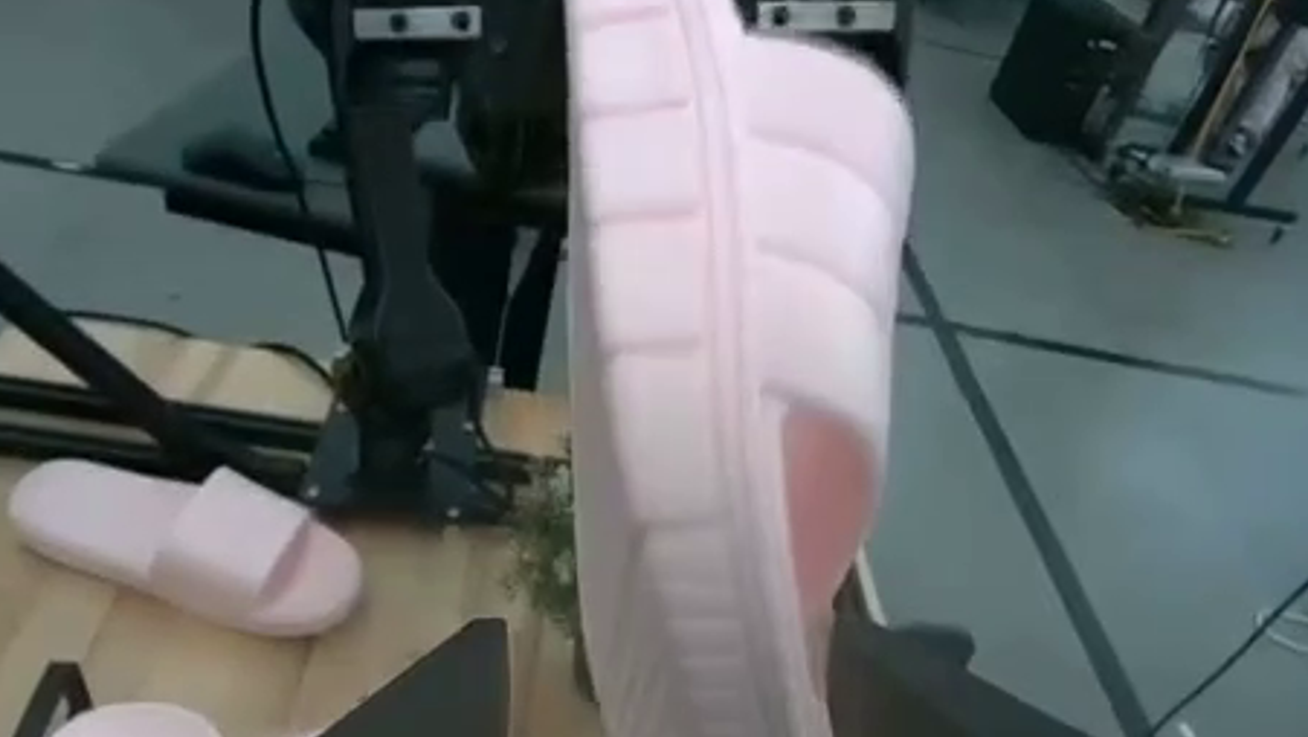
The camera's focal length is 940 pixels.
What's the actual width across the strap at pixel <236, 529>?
Probably around 2.9 in.
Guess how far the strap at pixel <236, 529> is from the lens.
It's about 24.8 in away.
